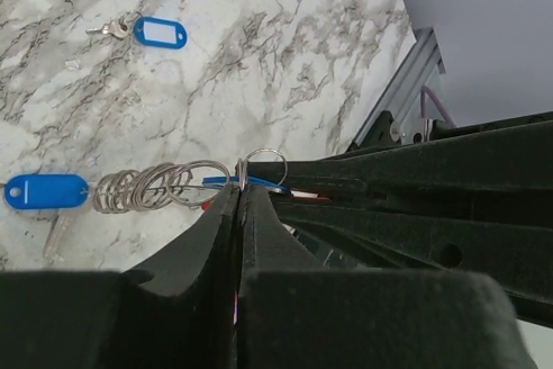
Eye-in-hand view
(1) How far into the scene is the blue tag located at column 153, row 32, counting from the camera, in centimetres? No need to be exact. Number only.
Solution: 34
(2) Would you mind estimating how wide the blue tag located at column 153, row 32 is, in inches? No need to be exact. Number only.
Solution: 1
